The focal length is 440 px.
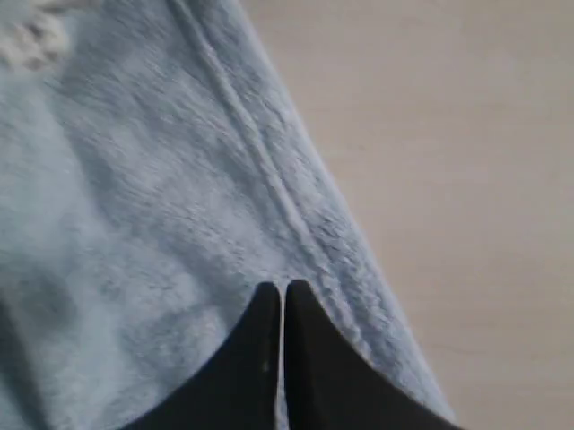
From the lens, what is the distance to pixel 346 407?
6.5cm

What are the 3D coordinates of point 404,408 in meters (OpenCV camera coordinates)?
(0.018, 0.031, 0.065)

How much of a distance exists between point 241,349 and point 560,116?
0.169m

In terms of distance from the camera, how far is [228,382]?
0.234 ft

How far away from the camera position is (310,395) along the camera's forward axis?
6.8cm

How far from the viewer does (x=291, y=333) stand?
9.7 cm

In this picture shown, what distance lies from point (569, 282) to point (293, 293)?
13.8 centimetres

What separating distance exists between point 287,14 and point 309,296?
4.62 inches

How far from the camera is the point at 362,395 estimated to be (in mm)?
69

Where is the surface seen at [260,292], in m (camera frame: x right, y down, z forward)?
(-0.006, 0.024, 0.110)

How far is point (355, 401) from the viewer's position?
0.067 m

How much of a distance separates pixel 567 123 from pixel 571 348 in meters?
0.095

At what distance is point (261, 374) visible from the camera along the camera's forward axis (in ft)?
0.243

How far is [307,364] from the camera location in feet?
0.256

